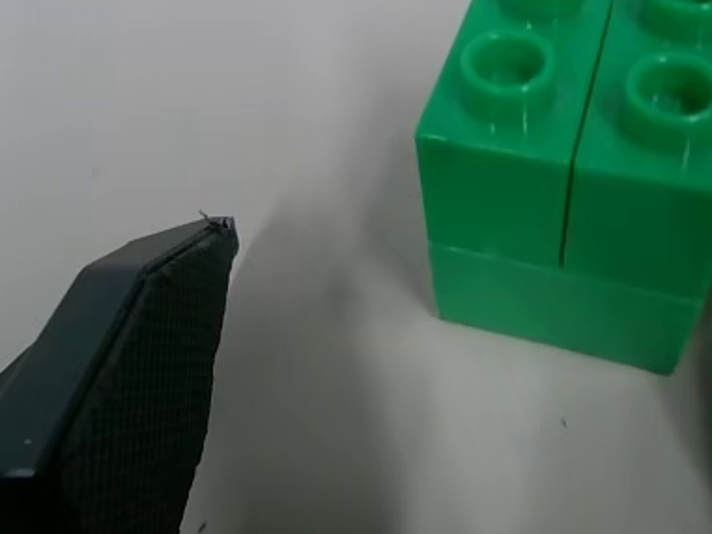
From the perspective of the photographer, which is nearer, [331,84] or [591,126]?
[591,126]

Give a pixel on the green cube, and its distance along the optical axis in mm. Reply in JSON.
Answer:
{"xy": [587, 152], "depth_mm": 72}

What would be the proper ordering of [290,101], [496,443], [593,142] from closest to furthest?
[593,142], [496,443], [290,101]

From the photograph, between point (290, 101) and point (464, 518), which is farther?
point (290, 101)

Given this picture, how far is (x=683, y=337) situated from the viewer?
0.282ft

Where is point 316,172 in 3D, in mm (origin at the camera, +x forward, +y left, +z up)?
(123, 6, 16)

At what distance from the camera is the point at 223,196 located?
0.123m

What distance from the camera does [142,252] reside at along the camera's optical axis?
0.269ft

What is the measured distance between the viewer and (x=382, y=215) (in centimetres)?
11.5

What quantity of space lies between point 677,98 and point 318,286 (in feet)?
0.186

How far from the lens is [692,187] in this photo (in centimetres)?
6.8

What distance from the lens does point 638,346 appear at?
0.091 m

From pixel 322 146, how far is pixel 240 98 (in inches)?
0.86

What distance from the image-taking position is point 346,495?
93 mm

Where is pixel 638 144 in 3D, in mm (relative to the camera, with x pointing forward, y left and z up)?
(72, -28, 12)

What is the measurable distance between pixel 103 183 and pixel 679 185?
96 mm

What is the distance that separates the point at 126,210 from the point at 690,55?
3.56 inches

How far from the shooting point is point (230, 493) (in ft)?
0.312
